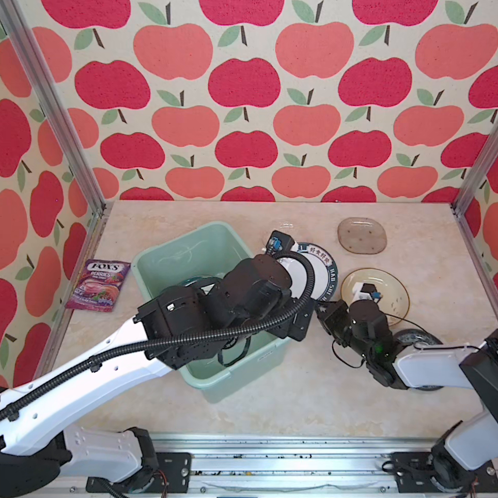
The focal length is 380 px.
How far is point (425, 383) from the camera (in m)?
0.625
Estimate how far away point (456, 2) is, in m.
0.832
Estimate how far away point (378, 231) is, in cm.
115.3
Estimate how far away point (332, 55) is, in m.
0.928
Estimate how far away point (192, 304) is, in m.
0.432
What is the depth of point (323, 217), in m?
1.210
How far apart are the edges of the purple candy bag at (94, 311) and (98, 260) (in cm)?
14.4
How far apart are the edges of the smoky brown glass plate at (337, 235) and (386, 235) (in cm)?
15.3
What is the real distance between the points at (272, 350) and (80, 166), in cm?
81.0
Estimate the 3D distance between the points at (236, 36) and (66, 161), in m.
0.602
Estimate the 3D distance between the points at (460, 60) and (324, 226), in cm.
55.2
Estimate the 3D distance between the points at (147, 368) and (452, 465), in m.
0.580
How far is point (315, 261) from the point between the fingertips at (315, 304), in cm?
10.6
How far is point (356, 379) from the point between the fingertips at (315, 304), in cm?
19.5
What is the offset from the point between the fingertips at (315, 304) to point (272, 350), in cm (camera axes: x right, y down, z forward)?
-11.1, 5.8, -18.9
